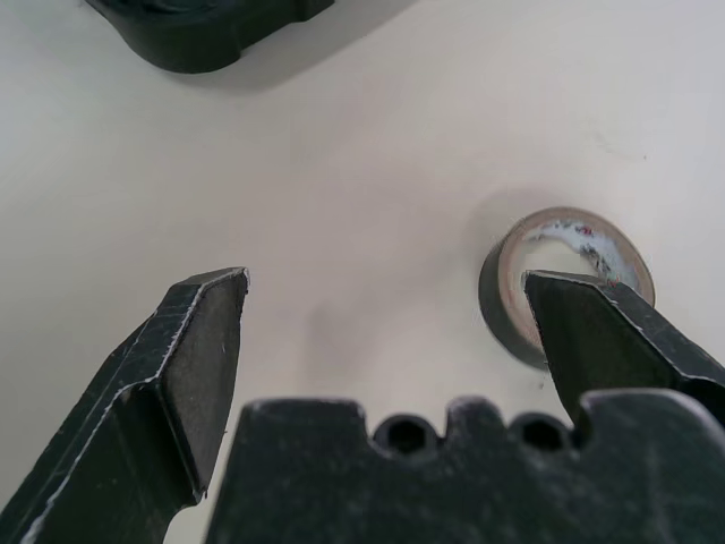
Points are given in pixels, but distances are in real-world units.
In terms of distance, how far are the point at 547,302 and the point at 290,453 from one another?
0.07 meters

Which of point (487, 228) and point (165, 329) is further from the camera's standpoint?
point (487, 228)

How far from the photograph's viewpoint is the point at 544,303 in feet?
0.32

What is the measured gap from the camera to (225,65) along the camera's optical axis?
0.16 metres

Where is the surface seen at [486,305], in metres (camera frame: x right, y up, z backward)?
(0.041, -0.012, -0.147)

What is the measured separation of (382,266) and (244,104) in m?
0.08

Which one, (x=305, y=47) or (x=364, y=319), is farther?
(x=305, y=47)

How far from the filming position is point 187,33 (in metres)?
0.14

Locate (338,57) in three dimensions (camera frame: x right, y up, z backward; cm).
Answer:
(-0.9, 7.9, -16.9)

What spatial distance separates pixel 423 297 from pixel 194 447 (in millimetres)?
94

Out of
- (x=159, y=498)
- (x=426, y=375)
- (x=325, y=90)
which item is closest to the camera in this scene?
(x=159, y=498)

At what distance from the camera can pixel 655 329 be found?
68 millimetres

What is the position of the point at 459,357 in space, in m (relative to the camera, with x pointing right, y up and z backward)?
(0.031, -0.028, -0.142)

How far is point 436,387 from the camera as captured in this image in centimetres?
13.8

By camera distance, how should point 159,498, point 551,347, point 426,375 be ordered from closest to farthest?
1. point 159,498
2. point 551,347
3. point 426,375

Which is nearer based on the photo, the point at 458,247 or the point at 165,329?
the point at 165,329

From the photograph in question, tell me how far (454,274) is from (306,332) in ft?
0.17

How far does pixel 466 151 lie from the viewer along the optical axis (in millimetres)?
165

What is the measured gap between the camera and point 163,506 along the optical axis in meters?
0.06

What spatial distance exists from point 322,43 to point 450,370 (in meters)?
0.13

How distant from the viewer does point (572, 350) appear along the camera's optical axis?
8.6 centimetres

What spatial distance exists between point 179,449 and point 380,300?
0.291 ft

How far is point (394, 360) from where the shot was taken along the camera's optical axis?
139 mm
